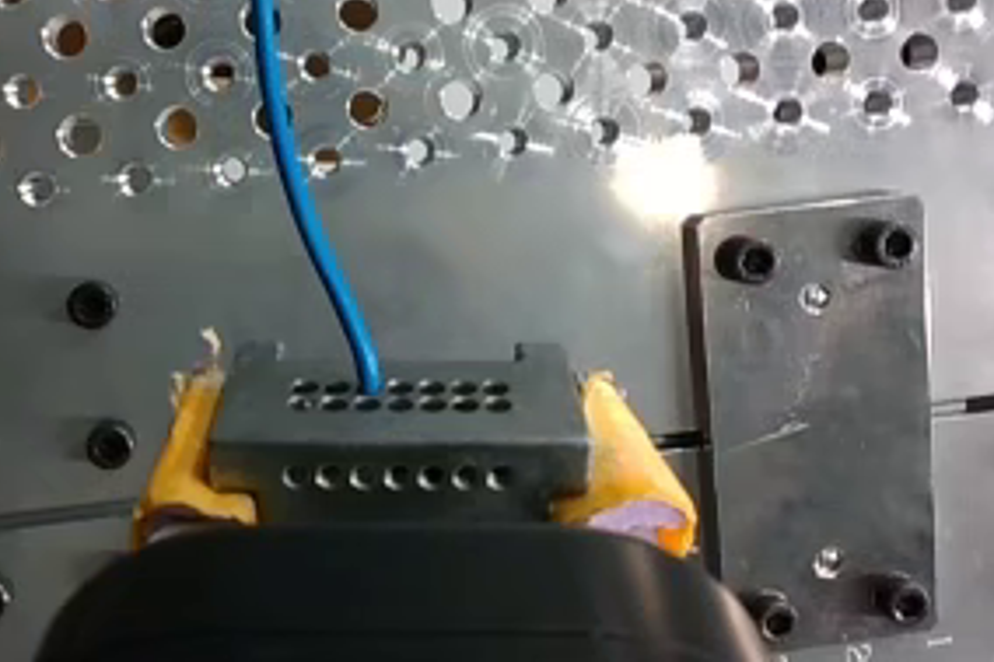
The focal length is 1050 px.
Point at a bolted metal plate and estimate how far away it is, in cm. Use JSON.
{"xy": [817, 408], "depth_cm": 23.4}
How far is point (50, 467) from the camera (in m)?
0.227
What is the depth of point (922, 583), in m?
0.240
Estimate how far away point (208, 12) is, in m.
0.217
